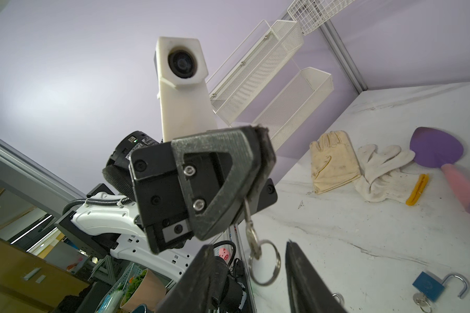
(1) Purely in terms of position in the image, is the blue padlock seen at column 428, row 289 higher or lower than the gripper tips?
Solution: lower
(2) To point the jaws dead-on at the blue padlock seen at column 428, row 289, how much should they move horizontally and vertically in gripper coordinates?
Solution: right 10.0 inches and down 7.3 inches
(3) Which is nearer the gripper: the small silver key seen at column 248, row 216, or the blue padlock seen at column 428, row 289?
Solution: the small silver key
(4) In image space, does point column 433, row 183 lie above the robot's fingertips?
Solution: yes
